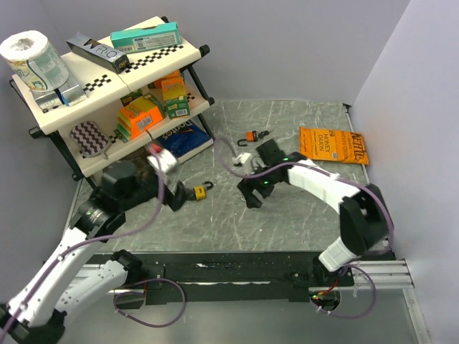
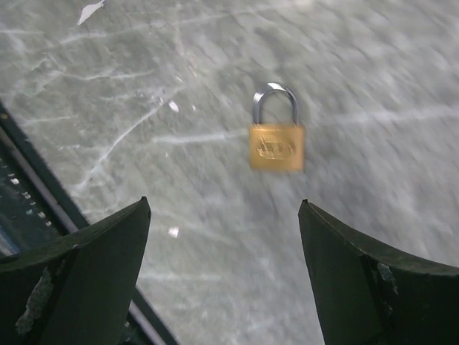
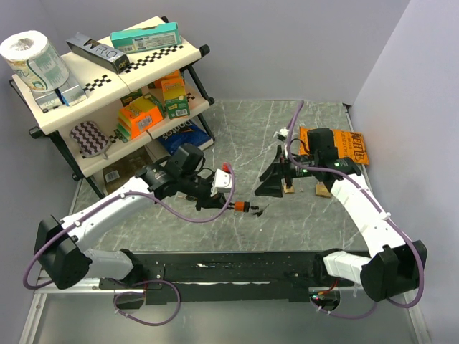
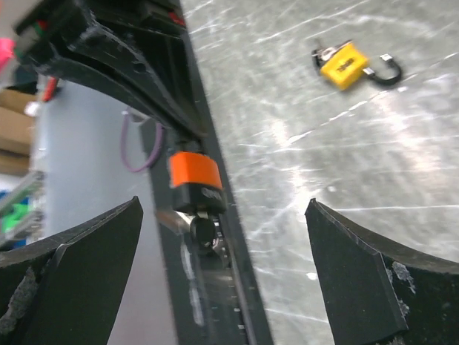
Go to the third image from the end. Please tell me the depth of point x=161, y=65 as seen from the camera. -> About 206 millimeters from the camera.
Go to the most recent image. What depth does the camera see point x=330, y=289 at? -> About 113 millimeters from the camera.
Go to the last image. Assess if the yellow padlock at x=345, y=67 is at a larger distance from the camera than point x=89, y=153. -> No
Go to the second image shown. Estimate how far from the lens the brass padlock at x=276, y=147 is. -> Approximately 204 millimeters.
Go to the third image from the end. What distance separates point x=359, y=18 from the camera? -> Roughly 170 millimeters.
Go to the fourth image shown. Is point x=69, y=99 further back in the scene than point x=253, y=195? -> Yes
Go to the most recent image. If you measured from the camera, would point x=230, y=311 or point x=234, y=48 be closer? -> That's point x=230, y=311.
